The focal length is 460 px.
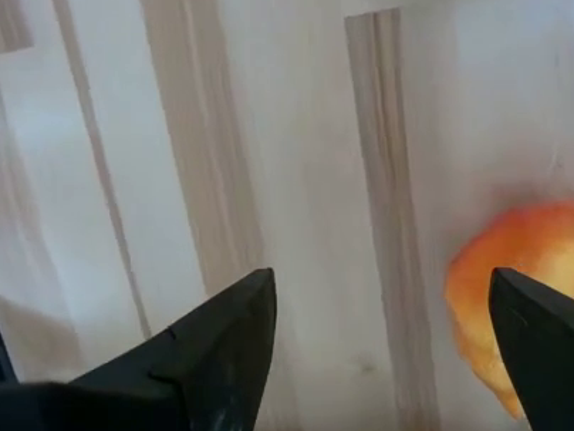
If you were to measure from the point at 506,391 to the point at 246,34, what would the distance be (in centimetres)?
17.3

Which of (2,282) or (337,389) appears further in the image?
(2,282)

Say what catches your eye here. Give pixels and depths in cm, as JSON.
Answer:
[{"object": "peach-coloured fruit", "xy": [559, 249], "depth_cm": 13.4}]

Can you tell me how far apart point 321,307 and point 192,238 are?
7.3 centimetres

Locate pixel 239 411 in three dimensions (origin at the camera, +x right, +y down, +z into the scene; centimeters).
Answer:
(-0.8, 3.4, 8.2)

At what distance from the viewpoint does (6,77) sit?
0.245m

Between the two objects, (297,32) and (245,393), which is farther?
(297,32)

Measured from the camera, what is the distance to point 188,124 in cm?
21.9

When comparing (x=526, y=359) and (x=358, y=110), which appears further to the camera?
(x=358, y=110)

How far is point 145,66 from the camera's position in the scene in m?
0.217

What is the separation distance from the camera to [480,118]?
17.7 centimetres

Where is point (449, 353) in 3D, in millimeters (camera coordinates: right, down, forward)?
(77, 65, 210)

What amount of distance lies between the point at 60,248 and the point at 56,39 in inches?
4.27

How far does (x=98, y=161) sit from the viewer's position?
24.1cm

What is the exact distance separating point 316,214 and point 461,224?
0.212 feet

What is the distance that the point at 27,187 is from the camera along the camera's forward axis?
0.261 metres

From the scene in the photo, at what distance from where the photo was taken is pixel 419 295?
0.207m

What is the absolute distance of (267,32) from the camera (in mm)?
195
